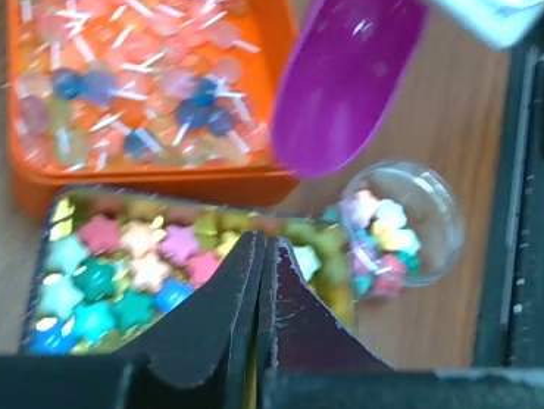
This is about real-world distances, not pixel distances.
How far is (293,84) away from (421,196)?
0.17 metres

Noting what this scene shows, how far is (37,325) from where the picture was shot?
0.31 metres

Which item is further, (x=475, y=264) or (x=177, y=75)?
(x=475, y=264)

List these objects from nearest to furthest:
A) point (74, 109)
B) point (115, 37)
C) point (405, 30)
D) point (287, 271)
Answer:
point (287, 271)
point (405, 30)
point (74, 109)
point (115, 37)

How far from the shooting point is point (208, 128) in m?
0.40

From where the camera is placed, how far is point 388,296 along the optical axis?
398mm

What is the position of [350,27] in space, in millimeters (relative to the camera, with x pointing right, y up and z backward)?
(40, 91, -285)

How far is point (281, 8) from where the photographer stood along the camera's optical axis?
0.41m

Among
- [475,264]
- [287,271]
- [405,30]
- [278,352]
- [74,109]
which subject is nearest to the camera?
[278,352]

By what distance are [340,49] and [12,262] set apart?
21.4cm

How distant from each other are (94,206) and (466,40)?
1.351ft

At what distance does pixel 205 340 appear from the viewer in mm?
83

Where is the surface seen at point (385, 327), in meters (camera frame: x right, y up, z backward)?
(0.078, -0.083, -0.397)

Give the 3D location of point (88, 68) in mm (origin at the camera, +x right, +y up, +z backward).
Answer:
(-122, 91, -381)

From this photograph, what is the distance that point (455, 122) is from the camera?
1.652ft

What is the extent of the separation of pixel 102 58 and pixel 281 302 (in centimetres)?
33.2

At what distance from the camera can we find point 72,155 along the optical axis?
1.162 ft

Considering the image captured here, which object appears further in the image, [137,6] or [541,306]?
[541,306]

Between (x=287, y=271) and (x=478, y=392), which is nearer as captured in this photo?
(x=478, y=392)

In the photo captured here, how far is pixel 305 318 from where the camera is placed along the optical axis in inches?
3.61

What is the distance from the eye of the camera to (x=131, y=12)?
1.341ft

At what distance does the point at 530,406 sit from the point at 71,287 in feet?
1.03

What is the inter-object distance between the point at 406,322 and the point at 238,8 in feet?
0.89
